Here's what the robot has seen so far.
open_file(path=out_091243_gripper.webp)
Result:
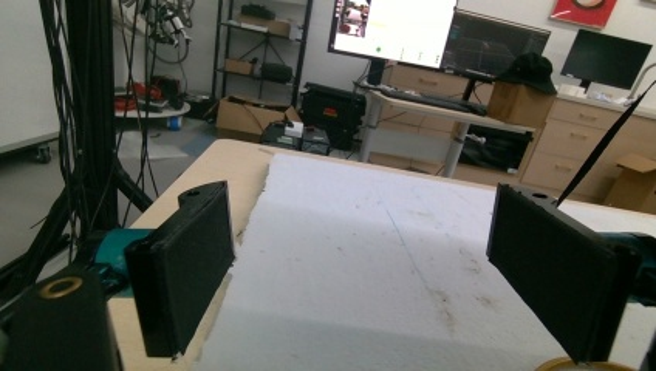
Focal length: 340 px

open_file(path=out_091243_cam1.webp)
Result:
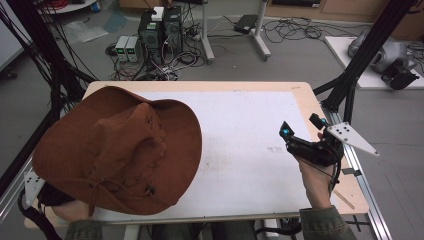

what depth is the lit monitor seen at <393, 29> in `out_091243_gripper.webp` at About 1.73 metres from the camera.
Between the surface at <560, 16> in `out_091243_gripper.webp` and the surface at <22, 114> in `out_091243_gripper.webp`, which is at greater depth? The surface at <560, 16> in `out_091243_gripper.webp` is further away.
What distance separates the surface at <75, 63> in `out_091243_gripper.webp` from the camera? Maybe 0.92 metres.
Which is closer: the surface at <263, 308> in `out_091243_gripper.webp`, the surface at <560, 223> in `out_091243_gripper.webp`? It's the surface at <560, 223> in `out_091243_gripper.webp`.
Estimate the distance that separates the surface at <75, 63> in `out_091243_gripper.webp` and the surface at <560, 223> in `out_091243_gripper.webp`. Just about 1.18 metres.
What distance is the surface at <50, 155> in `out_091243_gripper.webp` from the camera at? Maybe 1.86 metres.
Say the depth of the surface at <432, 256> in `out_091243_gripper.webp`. Depth: 0.31 metres.
